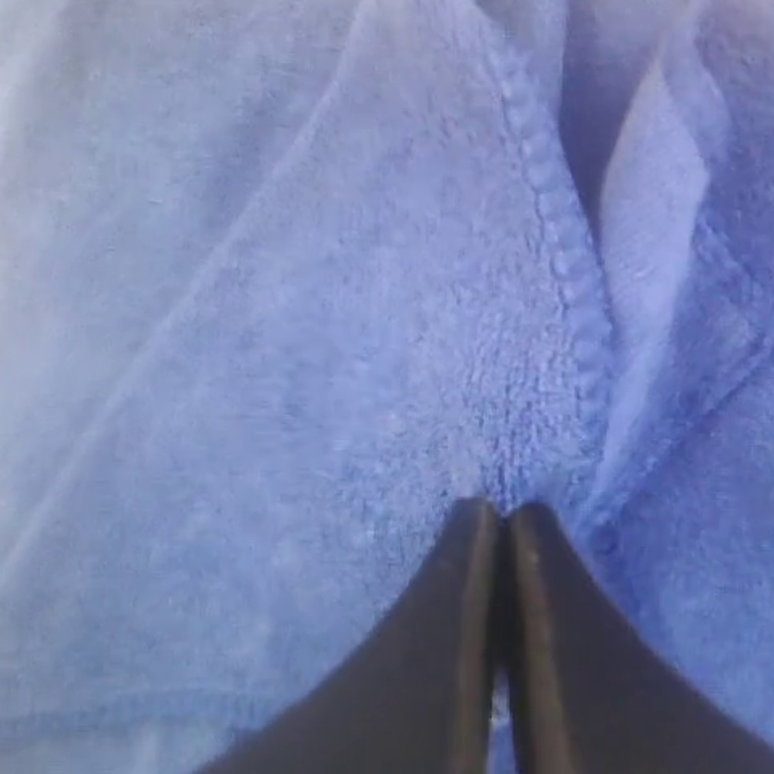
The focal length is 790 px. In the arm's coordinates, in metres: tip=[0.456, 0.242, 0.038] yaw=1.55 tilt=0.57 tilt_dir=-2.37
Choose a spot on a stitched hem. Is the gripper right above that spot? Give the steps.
Stitched hem: at (566, 260)
Spot straight below the gripper: (551, 534)
Offset right in the picture ~ 0.003 m
Offset up in the picture ~ 0.049 m
Picture right, in the arm's axes = (cos(yaw), sin(yaw)) = (cos(1.55), sin(1.55)) = (0.021, 1.000)
Picture up, in the arm's axes = (-sin(yaw), cos(yaw)) = (-1.000, 0.021)
Move = offset right * picture right + offset up * picture up = 0.003 * (0.021, 1.000) + 0.049 * (-1.000, 0.021) = (-0.049, 0.004) m
New position = tip + move = (0.456, 0.242) + (-0.049, 0.004) = (0.407, 0.246) m
Distance to move = sqrt((-0.049)**2 + 0.004**2) = 0.049 m
Lined up (within 0.02 m)? 0.049 >= 0.02, so no
